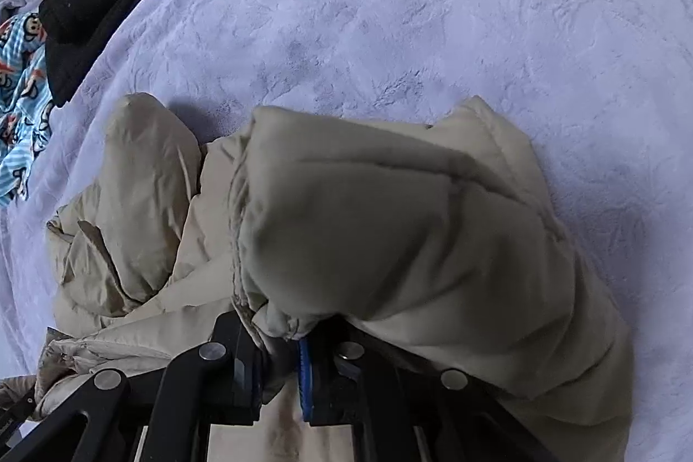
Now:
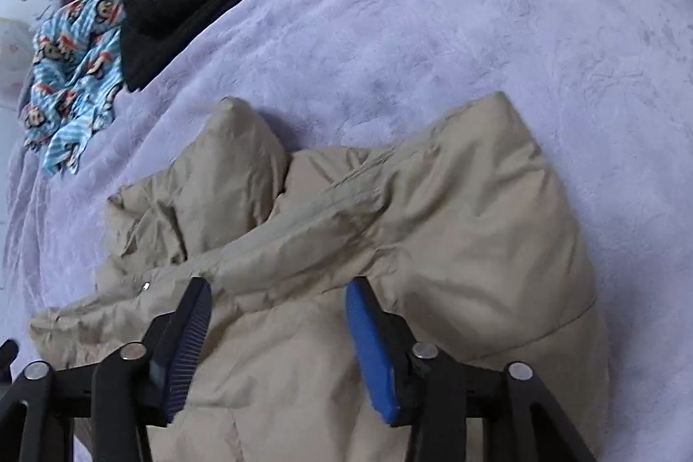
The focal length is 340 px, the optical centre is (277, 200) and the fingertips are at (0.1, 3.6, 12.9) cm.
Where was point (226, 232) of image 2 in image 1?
[147, 247]
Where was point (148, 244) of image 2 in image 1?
[82, 269]
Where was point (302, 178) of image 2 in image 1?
[215, 173]
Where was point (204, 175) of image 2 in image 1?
[110, 187]
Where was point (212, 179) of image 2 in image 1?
[117, 190]
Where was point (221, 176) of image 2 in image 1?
[125, 185]
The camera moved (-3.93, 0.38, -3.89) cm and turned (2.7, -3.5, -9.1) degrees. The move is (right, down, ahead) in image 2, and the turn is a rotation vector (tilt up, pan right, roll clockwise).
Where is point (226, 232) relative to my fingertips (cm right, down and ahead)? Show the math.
In image 1: (147, 247)
Lens distortion: too large to triangulate
Depth by eye ≈ 24.9 cm
Right of the camera = (x − centre x) × depth / focal length = (226 − 277) × 24.9 / 340 = -3.7 cm
Down from the camera = (y − centre y) × depth / focal length = (232 − 200) × 24.9 / 340 = 2.3 cm
From the fingertips = (right, down, depth) − fingertips = (-3.7, 2.3, 24.9) − (0.1, 3.6, 12.9) = (-3.8, -1.3, 12.0) cm
If I closed now, would that point be between the fingertips? no
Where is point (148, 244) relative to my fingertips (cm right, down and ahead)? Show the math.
In image 1: (82, 269)
Lens distortion: too large to triangulate
Depth by eye ≈ 30.2 cm
Right of the camera ≈ -12.1 cm
Down from the camera ≈ 4.1 cm
From the fingertips = (right, down, depth) − fingertips = (-12.1, 4.1, 30.2) − (0.1, 3.6, 12.9) = (-12.2, 0.5, 17.3) cm
If I closed now, would that point be between the fingertips? no
